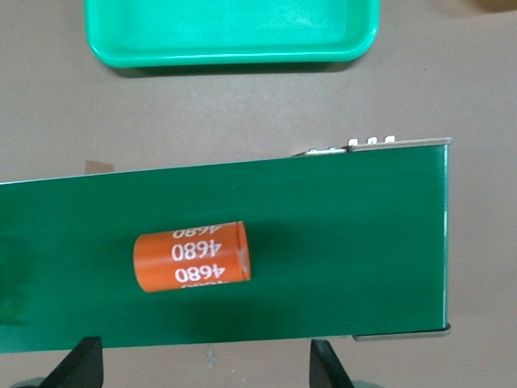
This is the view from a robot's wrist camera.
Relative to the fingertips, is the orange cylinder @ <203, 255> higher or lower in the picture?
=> higher
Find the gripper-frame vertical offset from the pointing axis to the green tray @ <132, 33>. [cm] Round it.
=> up by 21
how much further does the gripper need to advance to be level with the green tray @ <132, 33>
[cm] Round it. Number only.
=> 19
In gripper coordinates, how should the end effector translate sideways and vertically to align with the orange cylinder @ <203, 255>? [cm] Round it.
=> left by 1; up by 3
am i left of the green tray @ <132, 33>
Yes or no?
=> no
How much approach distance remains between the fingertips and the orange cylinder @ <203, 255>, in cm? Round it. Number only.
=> 8
